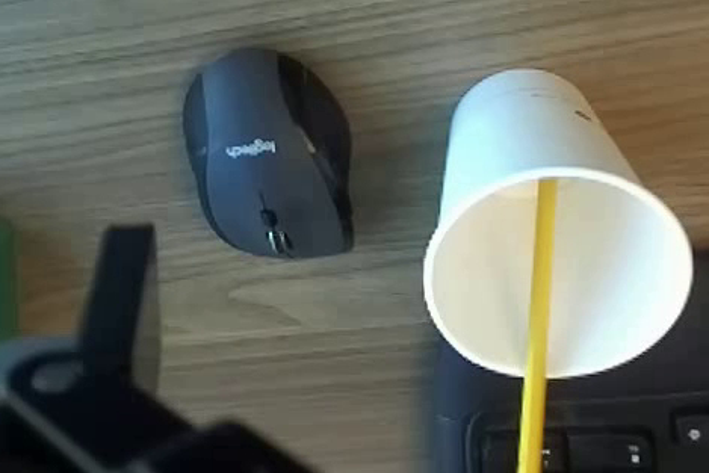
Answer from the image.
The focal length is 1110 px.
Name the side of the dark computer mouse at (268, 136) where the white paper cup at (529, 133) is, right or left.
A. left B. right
B
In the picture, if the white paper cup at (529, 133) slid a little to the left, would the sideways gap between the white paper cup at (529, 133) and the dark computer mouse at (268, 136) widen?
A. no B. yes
A
